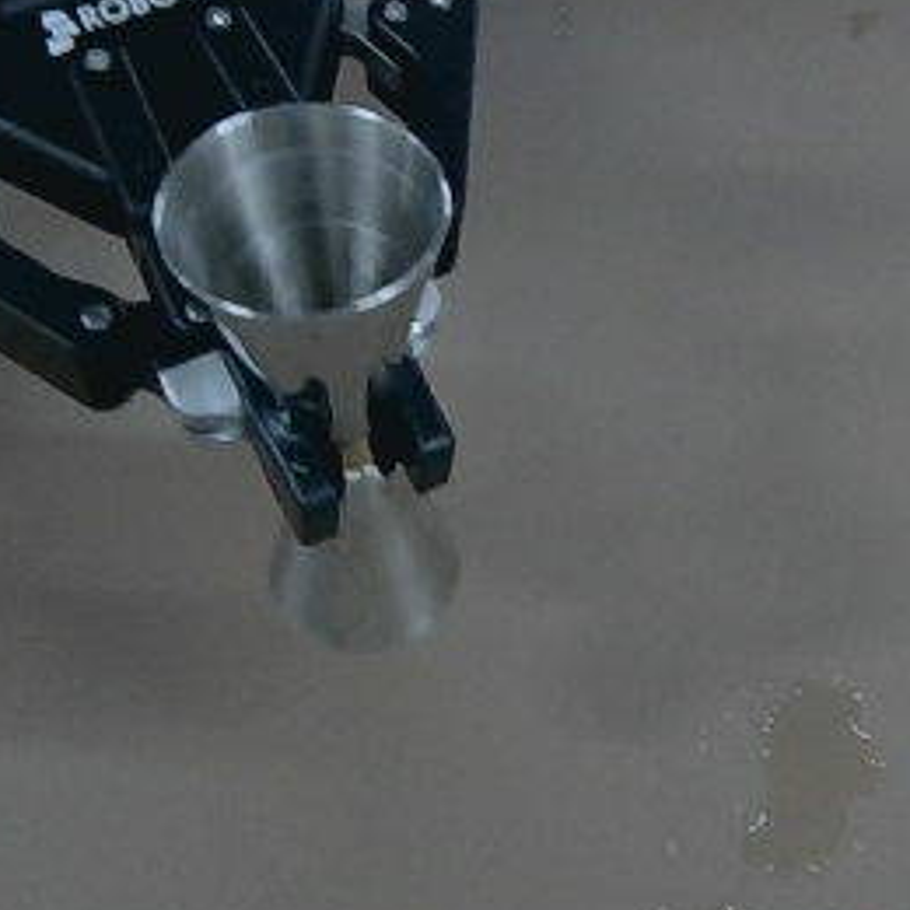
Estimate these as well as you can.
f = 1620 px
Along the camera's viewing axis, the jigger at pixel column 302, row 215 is 290 millimeters out.
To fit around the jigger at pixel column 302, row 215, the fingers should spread 49 millimeters.
